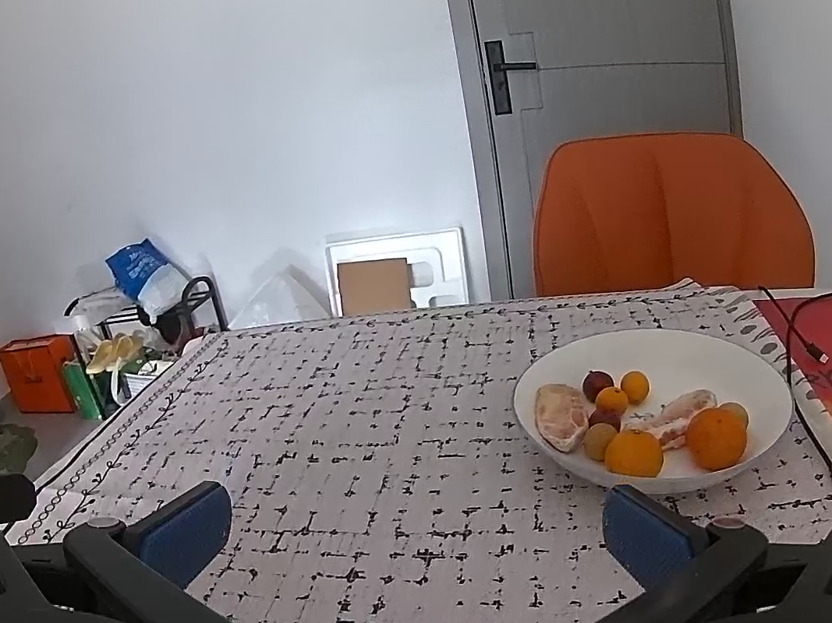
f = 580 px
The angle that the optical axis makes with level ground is 21°.
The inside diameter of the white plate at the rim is 186 mm.
